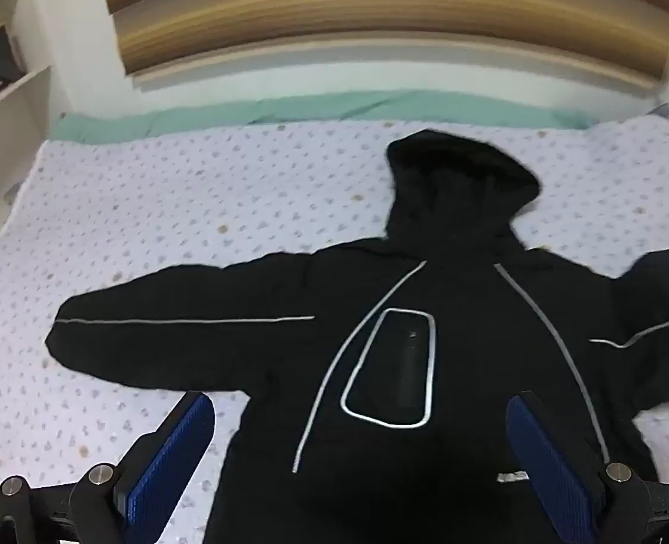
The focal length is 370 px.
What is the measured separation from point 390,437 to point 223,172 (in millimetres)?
598

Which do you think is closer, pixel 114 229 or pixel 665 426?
pixel 665 426

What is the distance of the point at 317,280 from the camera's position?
50.5cm

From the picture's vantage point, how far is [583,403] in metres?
0.33

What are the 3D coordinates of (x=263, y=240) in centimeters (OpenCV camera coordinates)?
(-11.8, -5.2, 59.8)

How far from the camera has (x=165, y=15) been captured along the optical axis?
2.089 ft

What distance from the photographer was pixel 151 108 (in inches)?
33.83

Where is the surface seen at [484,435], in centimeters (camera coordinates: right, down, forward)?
(16.2, 18.0, 34.9)

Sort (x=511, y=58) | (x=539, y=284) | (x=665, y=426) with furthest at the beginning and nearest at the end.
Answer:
1. (x=511, y=58)
2. (x=539, y=284)
3. (x=665, y=426)

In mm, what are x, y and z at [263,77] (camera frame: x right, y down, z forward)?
(-174, -458, 770)

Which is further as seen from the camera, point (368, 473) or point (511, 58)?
point (511, 58)

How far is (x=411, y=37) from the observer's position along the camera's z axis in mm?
628

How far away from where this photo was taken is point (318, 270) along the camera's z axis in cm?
51.3

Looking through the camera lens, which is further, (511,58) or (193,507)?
(511,58)

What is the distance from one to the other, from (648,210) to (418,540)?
1.941ft

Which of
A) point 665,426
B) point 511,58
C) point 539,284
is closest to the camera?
point 665,426

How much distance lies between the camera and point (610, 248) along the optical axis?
1.481 feet

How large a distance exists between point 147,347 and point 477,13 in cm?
83.2

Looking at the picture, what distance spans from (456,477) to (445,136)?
1.630ft

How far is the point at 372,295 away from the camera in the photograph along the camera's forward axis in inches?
19.06

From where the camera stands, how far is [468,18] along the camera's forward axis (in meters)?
0.57

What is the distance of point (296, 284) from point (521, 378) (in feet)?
1.04

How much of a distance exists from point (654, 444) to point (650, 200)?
0.40 m
